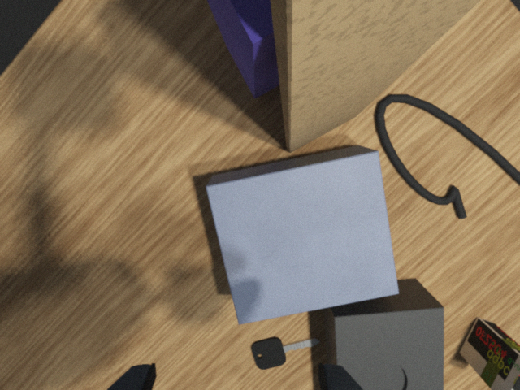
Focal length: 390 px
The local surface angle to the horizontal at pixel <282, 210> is 0 degrees.
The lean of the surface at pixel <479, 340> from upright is 0 degrees.
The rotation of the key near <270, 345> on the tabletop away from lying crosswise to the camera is 15 degrees.
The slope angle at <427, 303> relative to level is 90 degrees.
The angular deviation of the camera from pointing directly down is 12 degrees.
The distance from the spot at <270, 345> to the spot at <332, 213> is 13.6 cm.
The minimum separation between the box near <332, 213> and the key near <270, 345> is 4.2 cm.
